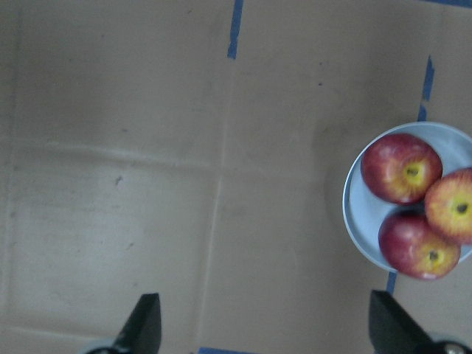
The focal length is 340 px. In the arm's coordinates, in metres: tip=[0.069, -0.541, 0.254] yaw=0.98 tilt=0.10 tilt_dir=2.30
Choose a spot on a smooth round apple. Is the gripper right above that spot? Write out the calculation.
Smooth round apple: pixel (400, 165)
Spot straight below the gripper: (244, 223)
Gap right in the image ≈ 0.157 m
Gap up in the image ≈ 0.066 m
Image right, in the arm's axes = (cos(yaw), sin(yaw)) = (cos(0.98), sin(0.98)) = (0.557, 0.830)
Image up, in the arm's axes = (-sin(yaw), cos(yaw)) = (-0.830, 0.557)
Move = gap right · image right + gap up · image up = 0.157 · (0.557, 0.830) + 0.066 · (-0.830, 0.557) = (0.033, 0.167) m
Target = tip + move = (0.069, -0.541) + (0.033, 0.167) = (0.102, -0.374) m
Distance to move = √(0.033² + 0.167²) = 0.170 m
Lined up (within 0.02 m)? 0.170 ≥ 0.02, so no
